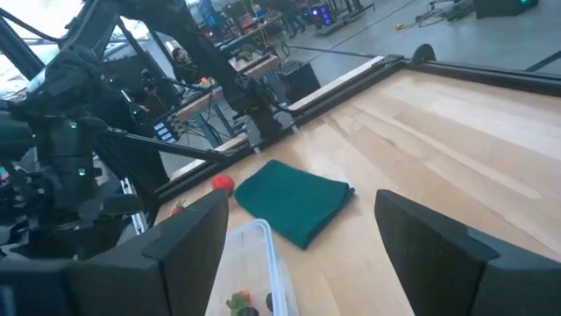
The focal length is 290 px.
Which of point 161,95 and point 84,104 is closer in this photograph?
point 84,104

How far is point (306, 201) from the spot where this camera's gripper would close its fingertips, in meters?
0.325

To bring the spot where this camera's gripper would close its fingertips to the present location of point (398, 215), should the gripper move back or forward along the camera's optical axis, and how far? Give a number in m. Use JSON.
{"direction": "back", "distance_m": 0.019}

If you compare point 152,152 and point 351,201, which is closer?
point 351,201

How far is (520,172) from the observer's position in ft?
0.988

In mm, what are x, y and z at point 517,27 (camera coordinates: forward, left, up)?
(2323, -1979, 1067)

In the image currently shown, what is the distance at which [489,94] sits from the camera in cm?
44.0

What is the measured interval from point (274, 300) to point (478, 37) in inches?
124.74

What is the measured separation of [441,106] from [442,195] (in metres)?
0.214

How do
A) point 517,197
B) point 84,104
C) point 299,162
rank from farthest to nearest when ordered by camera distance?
point 299,162 → point 84,104 → point 517,197

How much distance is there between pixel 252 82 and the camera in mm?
652

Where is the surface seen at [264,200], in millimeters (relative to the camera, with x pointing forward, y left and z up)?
(492, 27, -77)

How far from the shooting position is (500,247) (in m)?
0.064

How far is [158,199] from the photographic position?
0.710 meters

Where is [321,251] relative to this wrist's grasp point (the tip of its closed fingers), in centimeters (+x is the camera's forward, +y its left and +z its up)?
(24.1, -4.1, -9.9)

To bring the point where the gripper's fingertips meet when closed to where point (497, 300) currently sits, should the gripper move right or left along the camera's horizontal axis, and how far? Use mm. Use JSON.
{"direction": "right", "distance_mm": 33}

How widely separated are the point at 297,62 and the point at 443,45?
1453 millimetres

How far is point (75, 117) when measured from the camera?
0.345 m

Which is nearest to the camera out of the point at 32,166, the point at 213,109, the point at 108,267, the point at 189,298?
the point at 108,267

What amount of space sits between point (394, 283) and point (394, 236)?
216mm

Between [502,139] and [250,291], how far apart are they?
1.217 ft

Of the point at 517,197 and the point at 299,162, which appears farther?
the point at 299,162

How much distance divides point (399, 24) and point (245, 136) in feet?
12.695

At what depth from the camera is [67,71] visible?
34.2cm

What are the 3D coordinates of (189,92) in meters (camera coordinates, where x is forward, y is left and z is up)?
(2.163, 0.688, 0.488)

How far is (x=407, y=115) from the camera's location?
50.8 cm

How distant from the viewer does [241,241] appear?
0.333 meters
